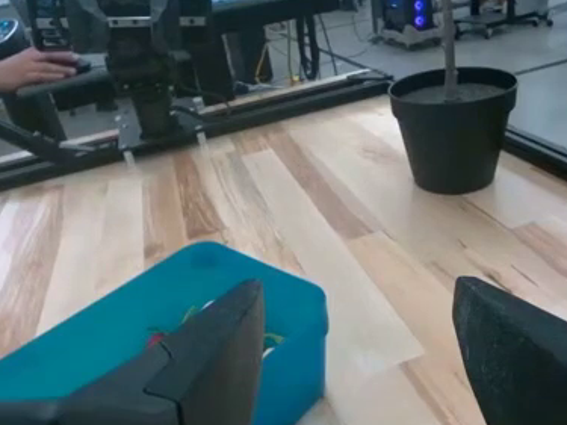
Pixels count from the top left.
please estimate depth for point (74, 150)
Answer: Around 29 inches
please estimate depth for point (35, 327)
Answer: Around 16 inches
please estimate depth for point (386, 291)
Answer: Around 15 inches
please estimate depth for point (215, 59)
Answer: Around 44 inches
